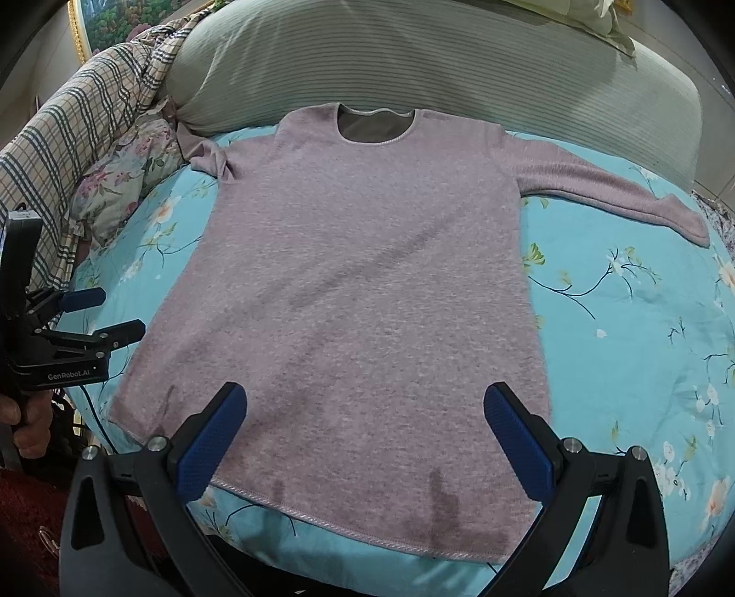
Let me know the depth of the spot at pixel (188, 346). 23 centimeters.
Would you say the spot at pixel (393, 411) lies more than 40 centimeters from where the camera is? Nope.
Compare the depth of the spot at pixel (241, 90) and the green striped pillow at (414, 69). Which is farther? The spot at pixel (241, 90).
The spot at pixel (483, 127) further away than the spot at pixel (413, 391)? Yep.
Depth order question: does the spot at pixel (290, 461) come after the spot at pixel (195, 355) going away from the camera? Nope.
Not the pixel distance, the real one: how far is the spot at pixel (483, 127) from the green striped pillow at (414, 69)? 18 centimeters.
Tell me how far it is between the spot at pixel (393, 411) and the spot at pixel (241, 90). 68 centimeters.
